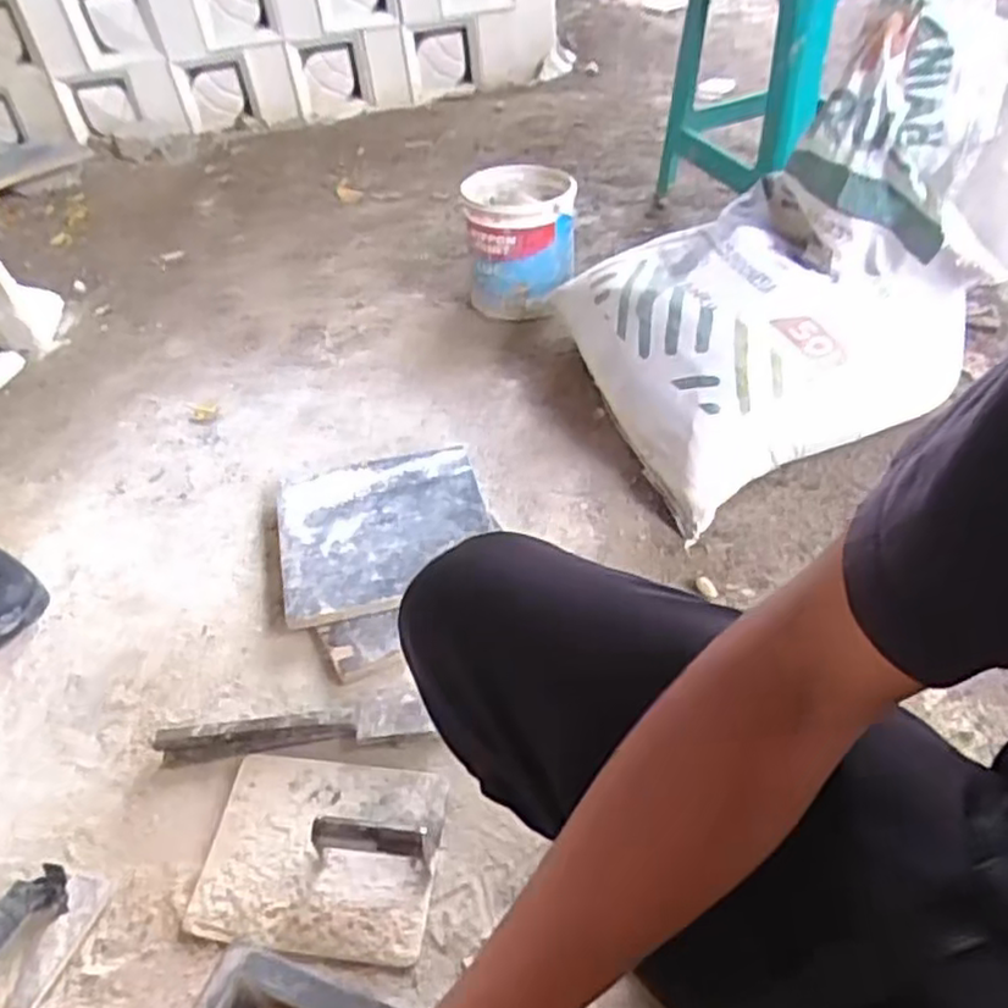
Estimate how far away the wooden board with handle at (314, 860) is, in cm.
73.6
